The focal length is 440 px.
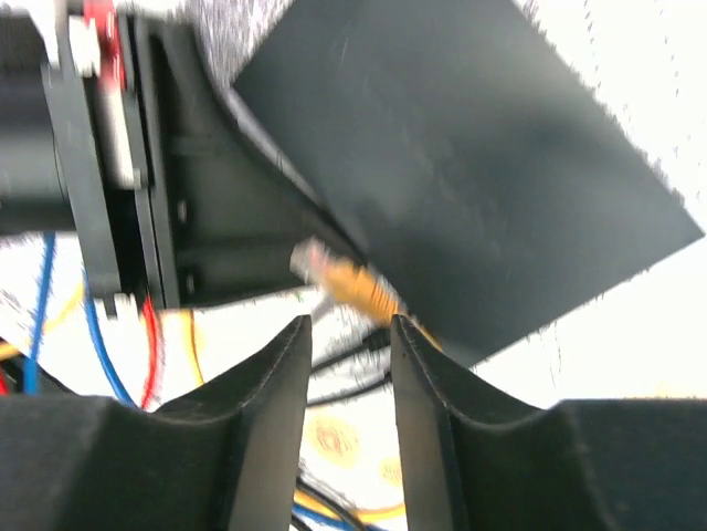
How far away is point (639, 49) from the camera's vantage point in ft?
0.492

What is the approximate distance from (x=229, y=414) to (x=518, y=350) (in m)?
0.161

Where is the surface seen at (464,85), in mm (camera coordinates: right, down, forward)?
(39, -64, 151)

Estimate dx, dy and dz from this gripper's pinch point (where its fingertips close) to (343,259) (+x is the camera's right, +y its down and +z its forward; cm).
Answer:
(-0.3, -2.4, 3.7)

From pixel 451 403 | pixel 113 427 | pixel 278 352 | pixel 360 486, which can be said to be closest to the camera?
pixel 113 427

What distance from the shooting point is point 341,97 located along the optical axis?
16.8cm

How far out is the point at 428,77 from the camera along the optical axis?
0.154 metres

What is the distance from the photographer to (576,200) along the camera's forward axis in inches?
5.88

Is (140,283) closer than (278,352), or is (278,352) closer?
(278,352)

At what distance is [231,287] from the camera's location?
17.2cm

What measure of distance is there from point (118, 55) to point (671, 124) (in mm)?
182

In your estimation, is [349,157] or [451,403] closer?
[451,403]

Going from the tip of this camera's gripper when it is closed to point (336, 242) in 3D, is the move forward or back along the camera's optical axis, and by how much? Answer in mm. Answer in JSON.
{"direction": "forward", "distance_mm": 34}

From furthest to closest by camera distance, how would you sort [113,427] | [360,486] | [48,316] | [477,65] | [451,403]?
[48,316]
[360,486]
[477,65]
[451,403]
[113,427]

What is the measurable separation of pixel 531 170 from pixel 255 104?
11.5 centimetres

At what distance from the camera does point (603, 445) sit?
31 mm

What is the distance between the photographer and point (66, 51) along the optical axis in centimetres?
11.4

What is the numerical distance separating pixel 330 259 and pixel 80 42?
109mm

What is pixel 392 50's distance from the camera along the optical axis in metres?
0.156

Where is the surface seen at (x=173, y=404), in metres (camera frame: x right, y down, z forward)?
(-0.031, 0.023, 0.074)

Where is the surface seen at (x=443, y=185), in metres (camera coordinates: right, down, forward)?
(0.034, -0.032, 0.163)

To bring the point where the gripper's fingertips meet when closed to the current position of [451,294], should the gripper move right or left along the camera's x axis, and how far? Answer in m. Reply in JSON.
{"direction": "right", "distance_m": 0.041}

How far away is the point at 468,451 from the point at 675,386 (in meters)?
0.176

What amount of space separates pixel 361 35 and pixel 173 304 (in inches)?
4.72

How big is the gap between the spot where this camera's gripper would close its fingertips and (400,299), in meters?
0.043

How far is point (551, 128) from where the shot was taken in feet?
0.482
